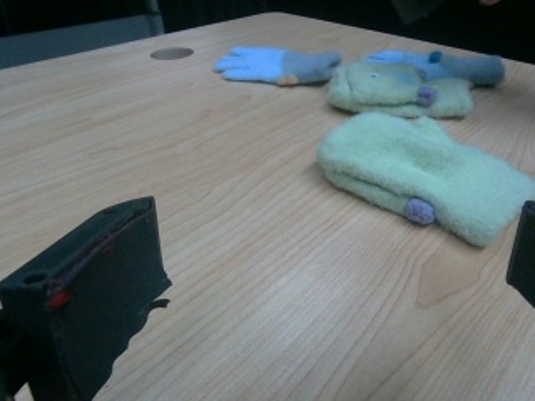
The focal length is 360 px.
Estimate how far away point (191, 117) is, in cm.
29.1
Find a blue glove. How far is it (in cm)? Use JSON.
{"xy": [281, 67], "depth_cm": 35.5}
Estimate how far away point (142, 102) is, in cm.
31.5
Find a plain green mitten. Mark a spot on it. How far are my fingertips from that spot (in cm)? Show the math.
Where the fingertips would meet: at (331, 224), depth ≈ 11.4 cm
Plain green mitten: at (373, 87), depth ≈ 28.5 cm
Ahead = object depth - fingertip depth = 28.5 - 11.4 = 17.1 cm
Right of the fingertips ≈ 4.8 cm
Down from the fingertips ≈ -9.6 cm
Distance = √(ahead² + right² + down²) = √(17.1² + 4.8² + (-9.6)²) = 20.2 cm
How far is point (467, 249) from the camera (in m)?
0.177
